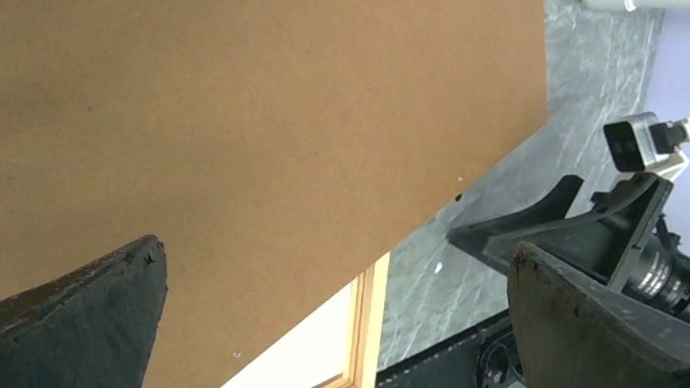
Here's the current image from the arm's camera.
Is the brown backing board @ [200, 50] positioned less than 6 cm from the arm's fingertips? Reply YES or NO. NO.
